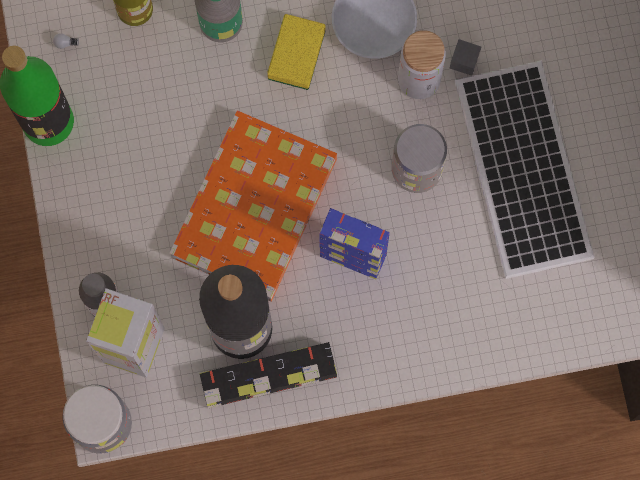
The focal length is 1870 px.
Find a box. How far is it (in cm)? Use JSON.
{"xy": [353, 243], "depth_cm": 251.6}
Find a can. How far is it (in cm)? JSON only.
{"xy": [419, 158], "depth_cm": 258.8}
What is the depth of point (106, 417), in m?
2.51
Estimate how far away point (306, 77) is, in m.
2.70
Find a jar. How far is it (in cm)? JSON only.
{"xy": [97, 419], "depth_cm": 251.3}
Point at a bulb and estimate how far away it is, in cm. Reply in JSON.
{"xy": [64, 41], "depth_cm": 272.2}
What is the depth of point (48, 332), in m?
3.54
